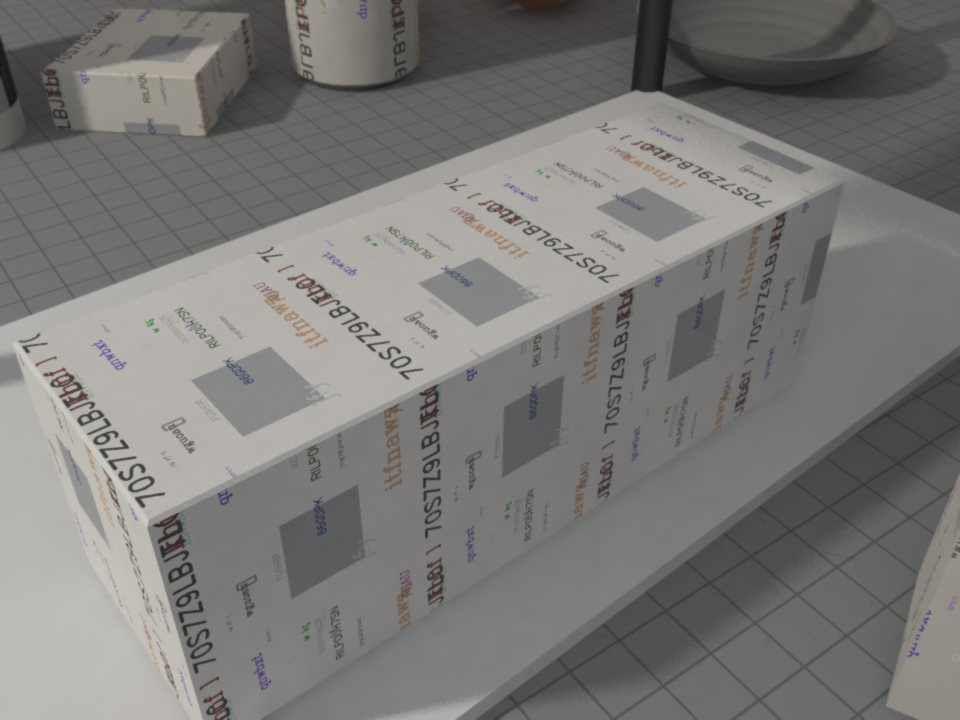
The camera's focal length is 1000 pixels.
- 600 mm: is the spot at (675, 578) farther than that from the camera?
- No
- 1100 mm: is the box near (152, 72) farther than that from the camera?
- No
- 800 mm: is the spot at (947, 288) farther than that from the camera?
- No
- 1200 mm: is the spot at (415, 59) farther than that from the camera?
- No
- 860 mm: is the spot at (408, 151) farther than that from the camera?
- No
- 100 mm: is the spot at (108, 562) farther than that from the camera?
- Yes
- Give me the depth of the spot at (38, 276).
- 368 mm
